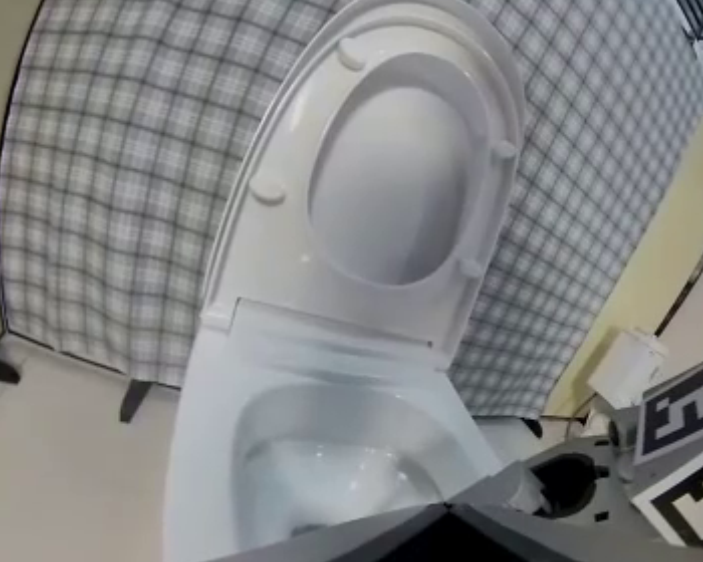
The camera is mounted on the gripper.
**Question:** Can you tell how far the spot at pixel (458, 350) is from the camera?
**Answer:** Its depth is about 34.5 inches.

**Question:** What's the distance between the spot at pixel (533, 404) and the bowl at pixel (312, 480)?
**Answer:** 44.5 inches

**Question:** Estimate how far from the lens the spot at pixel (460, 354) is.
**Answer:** I'd say 34.8 inches.

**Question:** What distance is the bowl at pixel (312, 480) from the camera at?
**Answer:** Roughly 15.6 inches.

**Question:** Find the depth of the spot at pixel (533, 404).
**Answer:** It's 43.0 inches away.

